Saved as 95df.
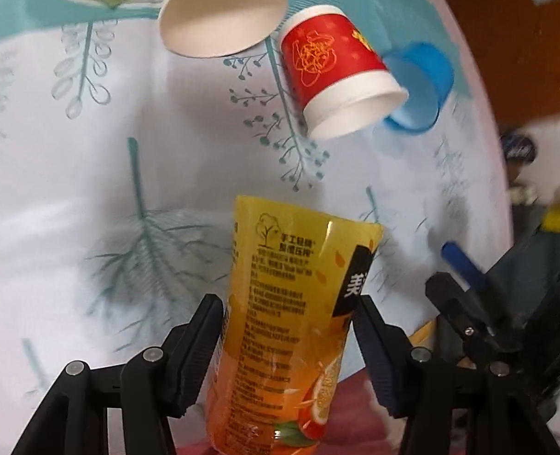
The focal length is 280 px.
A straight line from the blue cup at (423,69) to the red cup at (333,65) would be 11.2 cm long.
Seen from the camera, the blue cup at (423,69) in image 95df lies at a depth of 20.9 cm.
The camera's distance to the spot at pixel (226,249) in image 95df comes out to 18.4 cm.
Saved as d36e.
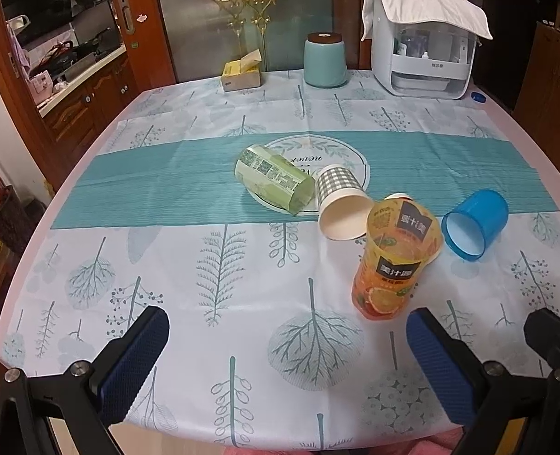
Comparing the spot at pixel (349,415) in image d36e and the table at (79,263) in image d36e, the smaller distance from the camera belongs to the spot at pixel (349,415) in image d36e.
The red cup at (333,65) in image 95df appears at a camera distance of 16.6 cm.
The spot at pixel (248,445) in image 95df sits 9.9 cm from the camera.
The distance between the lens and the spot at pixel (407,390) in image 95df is 6.9 cm.
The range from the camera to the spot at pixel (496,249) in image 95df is 45.4 cm.
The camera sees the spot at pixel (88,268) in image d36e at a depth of 41.1 cm.
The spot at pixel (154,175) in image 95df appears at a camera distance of 16.2 cm.
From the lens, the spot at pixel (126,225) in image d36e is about 47.0 cm away.
